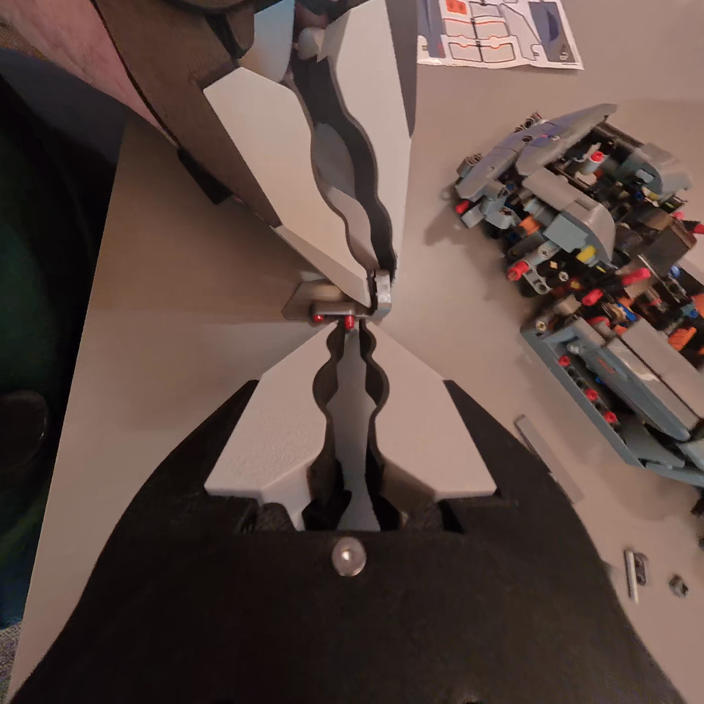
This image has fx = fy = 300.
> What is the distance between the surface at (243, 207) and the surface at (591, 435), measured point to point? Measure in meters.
The straight-line distance between the surface at (243, 207) and the surface at (591, 435) is 0.235 meters.
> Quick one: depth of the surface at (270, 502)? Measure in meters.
Looking through the camera, the surface at (270, 502) is about 0.063 meters away.
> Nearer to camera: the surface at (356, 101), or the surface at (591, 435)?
Of the surface at (356, 101) and the surface at (591, 435), the lower depth value goes to the surface at (356, 101).
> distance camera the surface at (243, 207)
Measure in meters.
The estimated depth of the surface at (243, 207) from the camera is 0.160 meters.
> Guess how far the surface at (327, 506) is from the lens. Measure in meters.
In this image, the depth of the surface at (327, 506) is roughly 0.142 meters.
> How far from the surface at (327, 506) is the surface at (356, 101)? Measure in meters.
The real-world distance between the surface at (356, 101) and the surface at (327, 506) is approximately 0.166 meters.
